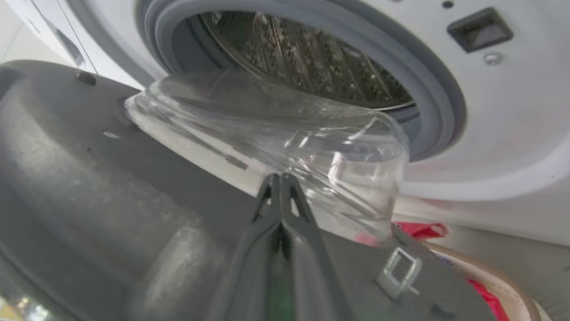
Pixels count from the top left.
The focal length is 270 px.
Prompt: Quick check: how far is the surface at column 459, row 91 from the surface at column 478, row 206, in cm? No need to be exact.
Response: Approximately 23cm.

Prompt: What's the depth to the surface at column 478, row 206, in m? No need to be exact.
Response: 0.35m or so.

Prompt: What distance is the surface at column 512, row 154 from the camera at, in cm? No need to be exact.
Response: Maybe 23cm.

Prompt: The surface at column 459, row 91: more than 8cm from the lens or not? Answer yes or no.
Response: Yes.

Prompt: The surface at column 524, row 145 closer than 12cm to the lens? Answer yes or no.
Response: No.

